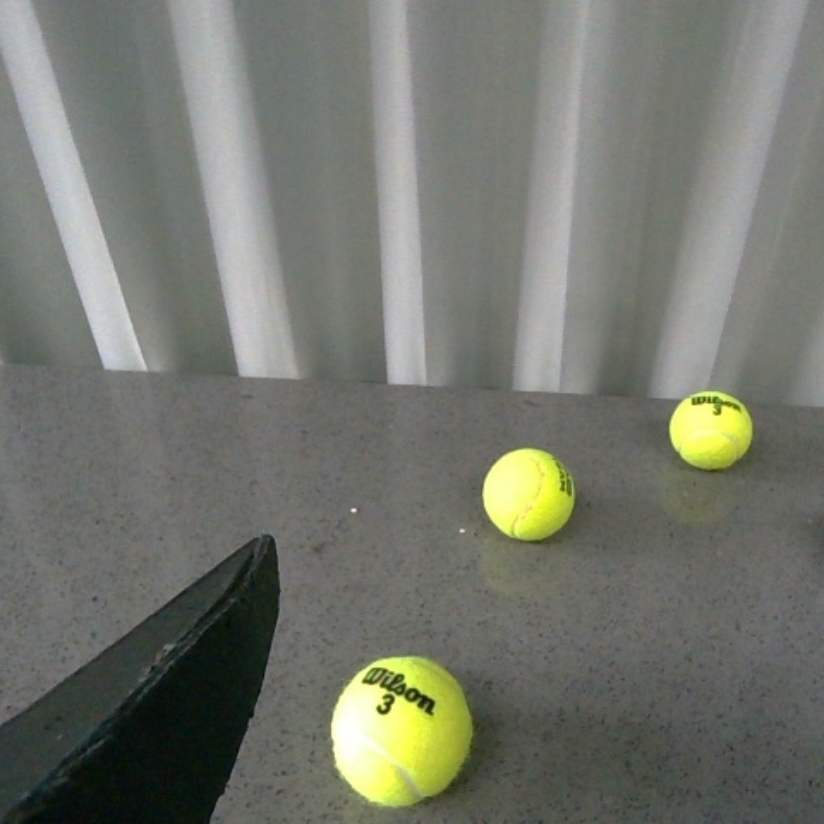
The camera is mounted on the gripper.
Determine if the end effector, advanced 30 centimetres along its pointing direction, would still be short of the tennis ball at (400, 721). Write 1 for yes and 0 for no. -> 0
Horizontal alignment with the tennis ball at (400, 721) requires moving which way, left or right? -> left
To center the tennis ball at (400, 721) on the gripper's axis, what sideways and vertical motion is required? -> left by 4.9 centimetres, down by 20.5 centimetres
